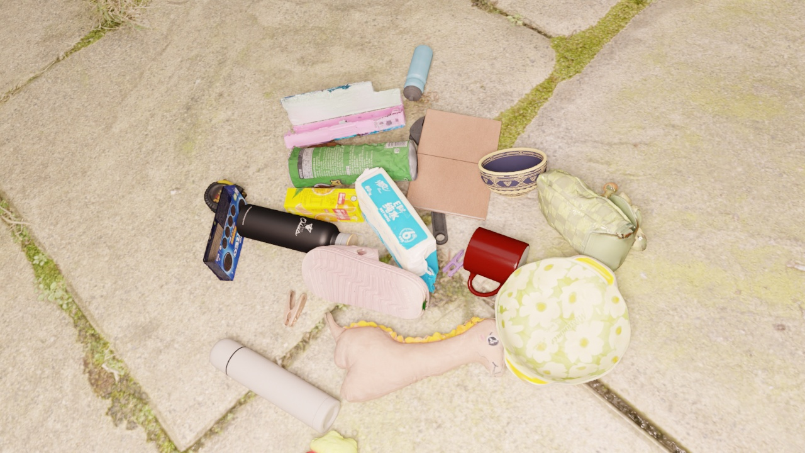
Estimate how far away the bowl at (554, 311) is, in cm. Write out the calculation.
Edges: (495, 319), (629, 320)
Actual size across the line of sight ~ 19.6 cm
Size in the image = sqrt((629 - 495)**2 + (320 - 319)**2) = 134 px
Focal length ~ 580 px
Distance from the camera = focal length * actual size / size in the image = 580 * 19.6 / 134 = 84.8 cm
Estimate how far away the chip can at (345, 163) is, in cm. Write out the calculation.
Edges: (288, 167), (417, 159)
Actual size across the line of sight ~ 22.6 cm
Size in the image = sqrt((417 - 288)**2 + (167 - 159)**2) = 129 px
Distance from the camera = focal length * actual size / size in the image = 580 * 22.6 / 129 = 101.6 cm
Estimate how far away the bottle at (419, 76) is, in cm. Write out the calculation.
Edges: (425, 45), (410, 100)
Actual size across the line of sight ~ 11.4 cm
Size in the image = sqrt((425 - 410)**2 + (100 - 45)**2) = 57 px
Distance from the camera = focal length * actual size / size in the image = 580 * 11.4 / 57 = 116.0 cm
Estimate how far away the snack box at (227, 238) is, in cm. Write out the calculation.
Edges: (240, 187), (217, 277)
Actual size across the line of sight ~ 16.2 cm
Size in the image = sqrt((240 - 217)**2 + (277 - 187)**2) = 93 px
Distance from the camera = focal length * actual size / size in the image = 580 * 16.2 / 93 = 101.0 cm
